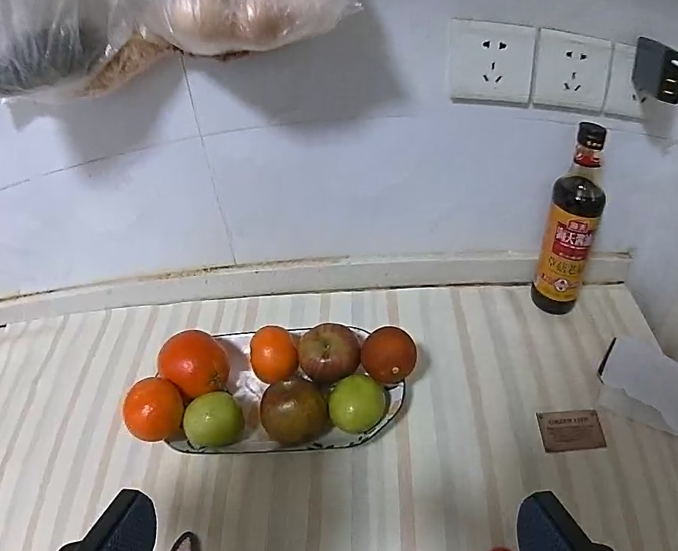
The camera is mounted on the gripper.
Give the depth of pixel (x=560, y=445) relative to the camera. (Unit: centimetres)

~41.3 centimetres

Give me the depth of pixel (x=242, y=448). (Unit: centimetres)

~43.4 centimetres

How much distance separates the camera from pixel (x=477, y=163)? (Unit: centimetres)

~50.3 centimetres

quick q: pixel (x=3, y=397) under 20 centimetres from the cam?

No

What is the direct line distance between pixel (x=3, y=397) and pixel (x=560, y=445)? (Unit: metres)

~0.709 metres

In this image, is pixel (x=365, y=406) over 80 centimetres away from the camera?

No

